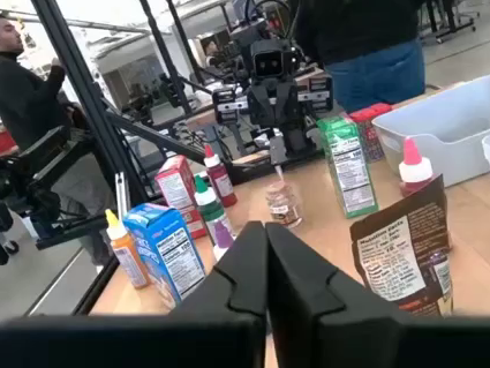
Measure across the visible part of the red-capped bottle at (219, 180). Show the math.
True size ~ 12.0 cm
Opposite edges: (205, 144), (230, 205)
Apparent size = sqrt((230 - 205)**2 + (205 - 144)**2) = 66 px
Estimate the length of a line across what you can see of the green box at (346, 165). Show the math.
True size ~ 4.4 cm
Opposite edges: (329, 170), (364, 161)
Apparent size = sqrt((364 - 329)**2 + (170 - 161)**2) = 36 px
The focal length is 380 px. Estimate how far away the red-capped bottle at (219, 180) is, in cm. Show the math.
Depth = focal length * true size / apparent size = 380 * 12.0 / 66 = 69.1 cm
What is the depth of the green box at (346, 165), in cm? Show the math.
Depth = focal length * true size / apparent size = 380 * 4.4 / 36 = 46.4 cm
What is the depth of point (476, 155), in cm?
45.5
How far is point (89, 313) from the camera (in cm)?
52.6
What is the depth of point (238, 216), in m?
0.634
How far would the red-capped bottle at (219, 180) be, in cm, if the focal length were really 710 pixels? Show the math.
Depth = focal length * true size / apparent size = 710 * 12.0 / 66 = 129.1 cm
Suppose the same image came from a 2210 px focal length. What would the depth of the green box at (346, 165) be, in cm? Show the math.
Depth = focal length * true size / apparent size = 2210 * 4.4 / 36 = 270.1 cm
